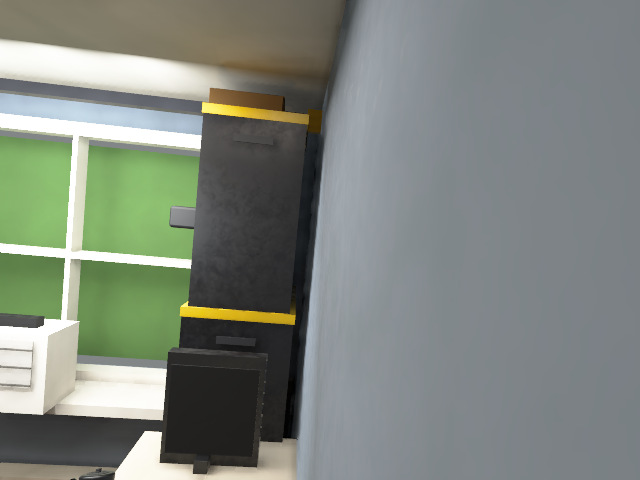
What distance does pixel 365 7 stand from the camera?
2.061ft

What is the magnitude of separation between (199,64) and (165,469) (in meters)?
1.648

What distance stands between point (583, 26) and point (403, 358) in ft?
0.699

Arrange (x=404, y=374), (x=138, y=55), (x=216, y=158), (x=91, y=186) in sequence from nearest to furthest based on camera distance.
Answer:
(x=404, y=374), (x=216, y=158), (x=138, y=55), (x=91, y=186)

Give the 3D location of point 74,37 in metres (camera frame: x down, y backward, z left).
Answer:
(-0.825, -1.445, 1.000)

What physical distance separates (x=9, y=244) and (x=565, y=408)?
9.558 feet

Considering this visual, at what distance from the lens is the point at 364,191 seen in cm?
47.4

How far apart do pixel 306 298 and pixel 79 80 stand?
1.725 metres

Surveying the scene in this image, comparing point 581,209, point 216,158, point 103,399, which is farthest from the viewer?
point 103,399

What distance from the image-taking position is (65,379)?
77.46 inches

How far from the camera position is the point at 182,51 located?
147.8cm

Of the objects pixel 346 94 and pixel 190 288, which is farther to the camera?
pixel 190 288

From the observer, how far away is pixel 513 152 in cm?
14.7

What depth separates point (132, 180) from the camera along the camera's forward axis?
94.66 inches

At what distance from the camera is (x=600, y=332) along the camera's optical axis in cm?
9.8

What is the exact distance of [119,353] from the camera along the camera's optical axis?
8.053ft

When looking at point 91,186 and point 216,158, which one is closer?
point 216,158

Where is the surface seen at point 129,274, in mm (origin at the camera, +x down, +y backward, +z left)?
(237, -2433, 1307)

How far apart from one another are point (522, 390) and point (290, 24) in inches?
52.70

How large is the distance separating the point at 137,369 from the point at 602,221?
8.688 ft

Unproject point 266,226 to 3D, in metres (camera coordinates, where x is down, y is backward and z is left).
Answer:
(-0.056, -1.468, 0.221)

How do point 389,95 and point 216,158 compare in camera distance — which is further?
point 216,158

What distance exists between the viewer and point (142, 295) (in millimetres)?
2446
